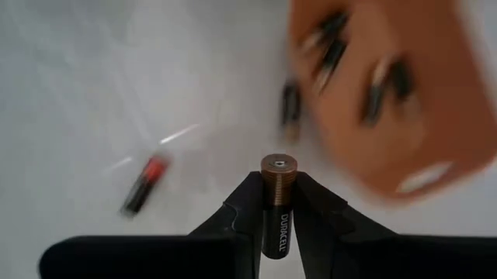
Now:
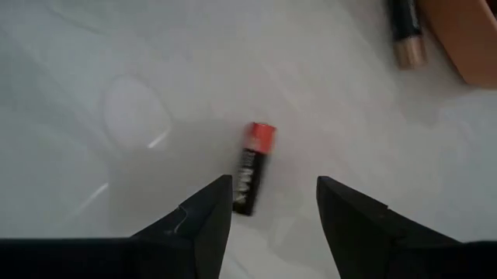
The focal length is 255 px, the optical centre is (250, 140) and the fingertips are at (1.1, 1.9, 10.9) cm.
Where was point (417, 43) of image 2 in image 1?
[292, 129]
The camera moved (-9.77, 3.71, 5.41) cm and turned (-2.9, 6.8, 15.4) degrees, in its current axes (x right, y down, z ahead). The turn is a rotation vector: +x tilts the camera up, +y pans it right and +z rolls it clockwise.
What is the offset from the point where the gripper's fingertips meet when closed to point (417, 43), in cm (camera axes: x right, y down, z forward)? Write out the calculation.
In image 1: (292, 129)
Lens distortion: small
With the camera's turn undone = (292, 129) rotated by (2.9, -6.8, -15.4) degrees = (256, 110)
Shift in x = 256 - 417 = -161 px
Pixels from centre = 256 - 250 = 6 px
Depth = (focal length * move right - pixels from centre * move ahead) / shift = (255 * (-9.77) - 6 * 5.41) / (-161) = (-2491.35 - 32.46) / (-161) = -2523.81 / (-161) = 15.7 cm
Right of the camera ≈ 10.4 cm
Down from the camera ≈ -6.1 cm
From the fingertips = (right, down, depth) - fingertips = (10.4, -6.1, 15.7) - (1.1, 1.9, 10.9) = (9.3, -8.0, 4.8) cm
Between the fingers? no
